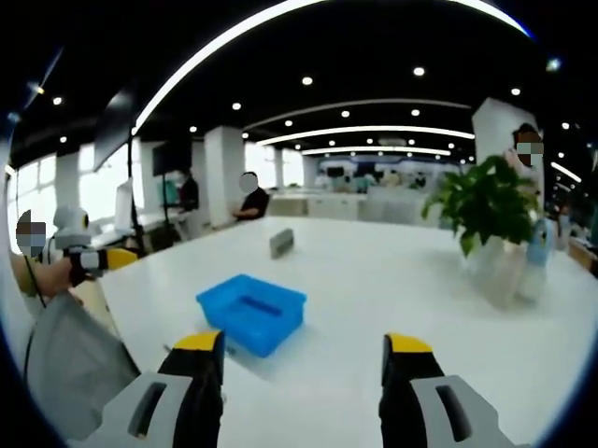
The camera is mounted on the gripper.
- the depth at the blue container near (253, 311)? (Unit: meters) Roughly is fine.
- Approximately 0.35m
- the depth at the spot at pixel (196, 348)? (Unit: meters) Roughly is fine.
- Approximately 0.11m
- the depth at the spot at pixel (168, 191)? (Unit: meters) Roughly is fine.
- Approximately 1.64m
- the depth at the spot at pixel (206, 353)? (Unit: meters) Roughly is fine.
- Approximately 0.10m
